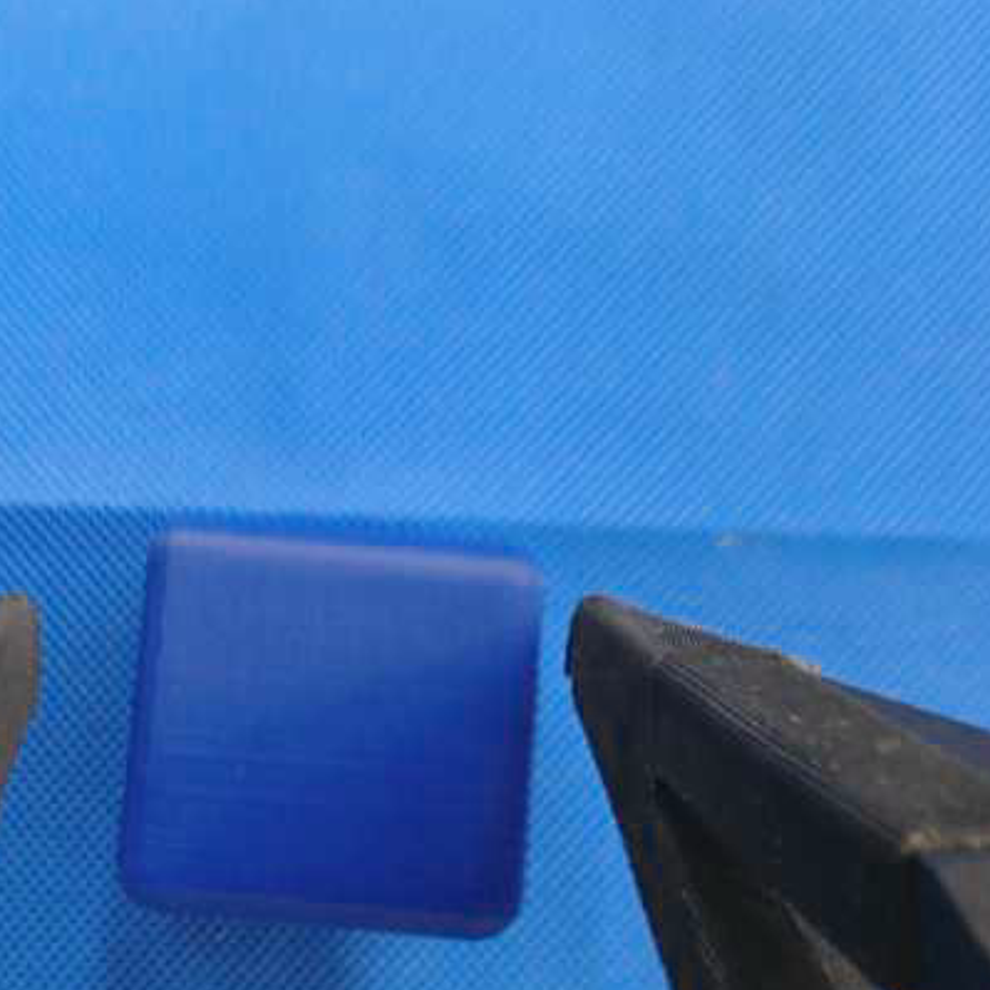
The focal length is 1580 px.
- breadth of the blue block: 0.04 meters
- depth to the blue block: 0.16 meters
